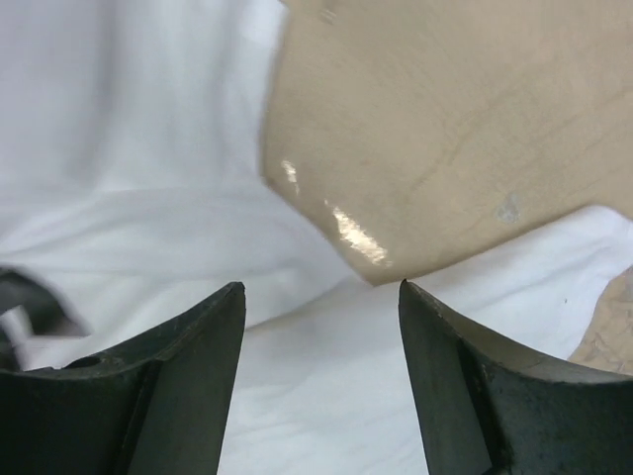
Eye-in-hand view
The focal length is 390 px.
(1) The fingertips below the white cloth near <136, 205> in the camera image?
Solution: Yes.
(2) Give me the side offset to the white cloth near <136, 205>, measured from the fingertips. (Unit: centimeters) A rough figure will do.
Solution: 9 centimeters left.
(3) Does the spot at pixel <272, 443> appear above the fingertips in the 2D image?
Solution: No.
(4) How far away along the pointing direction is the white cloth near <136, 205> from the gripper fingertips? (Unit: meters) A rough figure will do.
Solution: 0.05 meters.
